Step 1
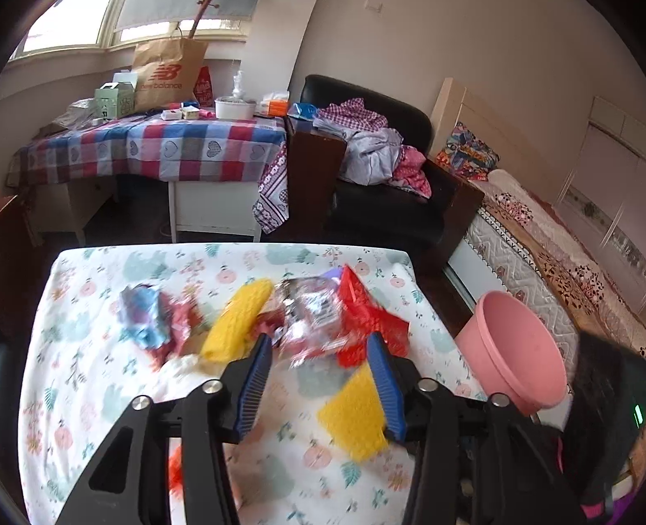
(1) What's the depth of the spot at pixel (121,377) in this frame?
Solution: Approx. 14.9 centimeters.
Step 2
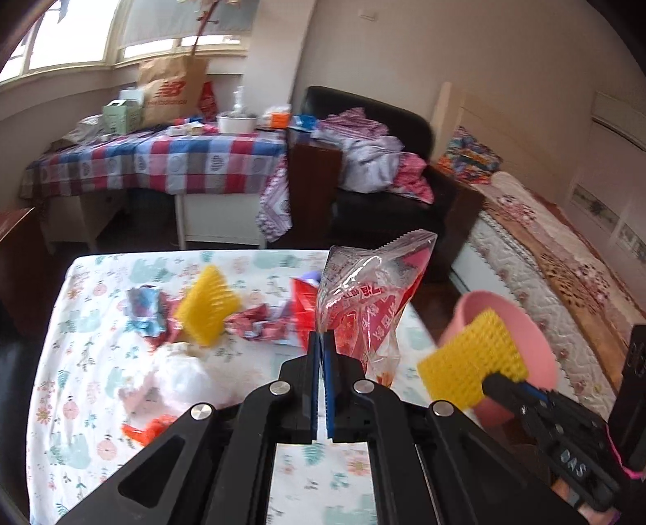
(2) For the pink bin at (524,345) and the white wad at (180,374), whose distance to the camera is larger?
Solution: The pink bin.
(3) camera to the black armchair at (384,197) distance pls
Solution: Approx. 103.7 centimeters.
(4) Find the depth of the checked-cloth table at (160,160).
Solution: Approx. 69.6 centimeters.
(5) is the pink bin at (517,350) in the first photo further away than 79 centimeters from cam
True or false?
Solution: False.
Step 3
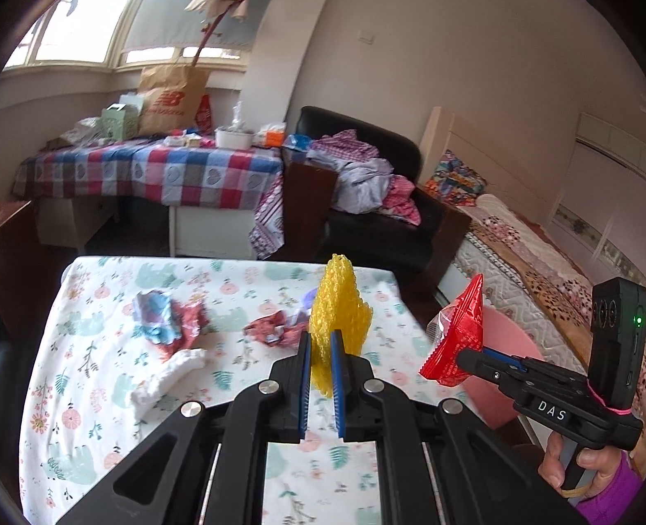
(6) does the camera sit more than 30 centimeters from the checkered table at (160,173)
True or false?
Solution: True.
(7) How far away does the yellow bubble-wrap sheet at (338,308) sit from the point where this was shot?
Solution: Approx. 14.7 centimeters.
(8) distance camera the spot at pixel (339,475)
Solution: Approx. 15.6 centimeters.
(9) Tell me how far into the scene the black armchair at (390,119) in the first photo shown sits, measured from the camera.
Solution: Approx. 119.8 centimeters.
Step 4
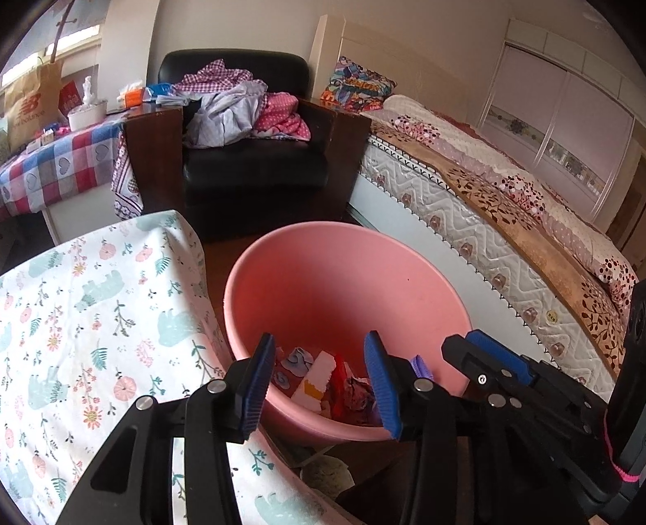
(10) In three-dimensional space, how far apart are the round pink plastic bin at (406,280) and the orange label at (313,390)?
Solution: Approx. 16.4 centimeters.
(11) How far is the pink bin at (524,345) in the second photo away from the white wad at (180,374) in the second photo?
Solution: Approx. 51.6 centimeters.
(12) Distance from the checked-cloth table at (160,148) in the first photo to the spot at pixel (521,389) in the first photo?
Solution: Approx. 102.1 centimeters.
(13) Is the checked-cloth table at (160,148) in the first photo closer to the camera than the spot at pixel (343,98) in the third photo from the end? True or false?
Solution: True.
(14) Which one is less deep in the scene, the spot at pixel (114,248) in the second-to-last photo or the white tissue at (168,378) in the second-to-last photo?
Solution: The white tissue at (168,378) in the second-to-last photo.
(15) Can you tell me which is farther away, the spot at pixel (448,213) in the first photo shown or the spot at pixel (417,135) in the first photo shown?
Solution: The spot at pixel (417,135) in the first photo shown.
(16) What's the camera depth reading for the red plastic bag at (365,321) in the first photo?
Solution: Approx. 21.4 centimeters.
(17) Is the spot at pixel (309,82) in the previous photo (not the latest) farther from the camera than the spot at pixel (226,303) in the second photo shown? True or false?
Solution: True.
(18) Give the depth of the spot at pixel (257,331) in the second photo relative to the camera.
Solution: Approx. 23.2 centimeters.
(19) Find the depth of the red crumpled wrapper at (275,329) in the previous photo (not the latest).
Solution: Approx. 23.5 centimeters.
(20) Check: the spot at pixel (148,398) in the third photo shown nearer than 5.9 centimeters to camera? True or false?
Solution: False.
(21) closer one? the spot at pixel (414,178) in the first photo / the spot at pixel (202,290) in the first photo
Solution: The spot at pixel (202,290) in the first photo.
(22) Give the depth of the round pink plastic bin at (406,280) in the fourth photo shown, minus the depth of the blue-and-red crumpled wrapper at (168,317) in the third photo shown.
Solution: 6.5 centimeters.
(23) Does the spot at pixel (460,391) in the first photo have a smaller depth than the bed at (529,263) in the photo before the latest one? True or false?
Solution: True.
